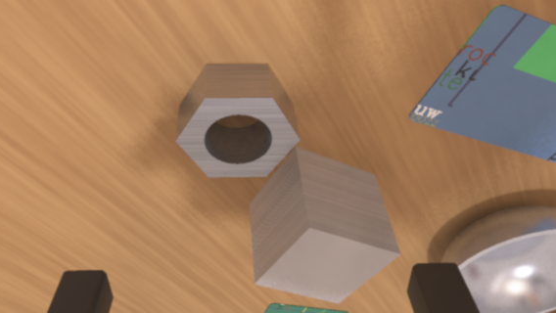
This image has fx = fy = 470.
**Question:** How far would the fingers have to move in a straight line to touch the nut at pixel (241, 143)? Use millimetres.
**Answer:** About 78 mm.

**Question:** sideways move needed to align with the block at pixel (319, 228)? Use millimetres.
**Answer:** 24 mm right.

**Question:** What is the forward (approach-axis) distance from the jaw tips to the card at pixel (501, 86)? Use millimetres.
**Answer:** About 86 mm.

